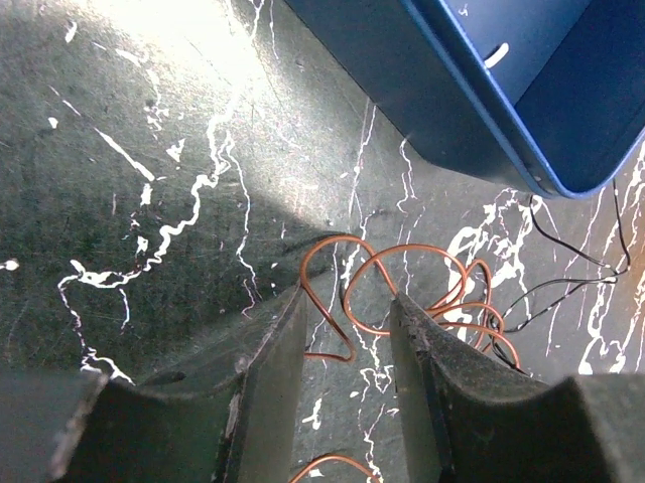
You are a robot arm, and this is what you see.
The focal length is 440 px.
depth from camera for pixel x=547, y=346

Approx. 25.7 centimetres.

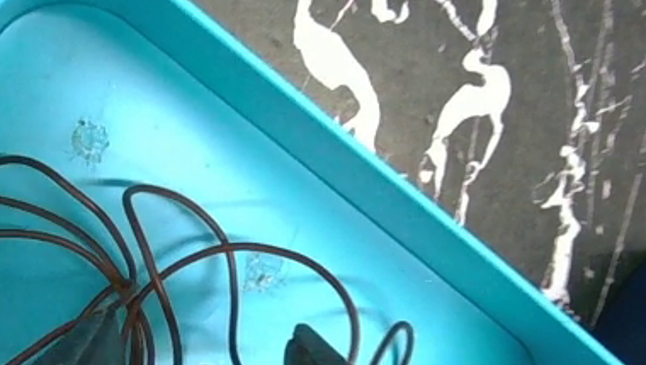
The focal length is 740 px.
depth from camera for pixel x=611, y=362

Approx. 16.0 centimetres.

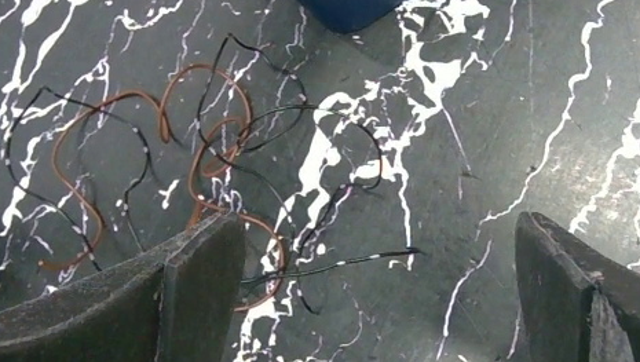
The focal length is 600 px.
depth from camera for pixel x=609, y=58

Approx. 23.7 centimetres.

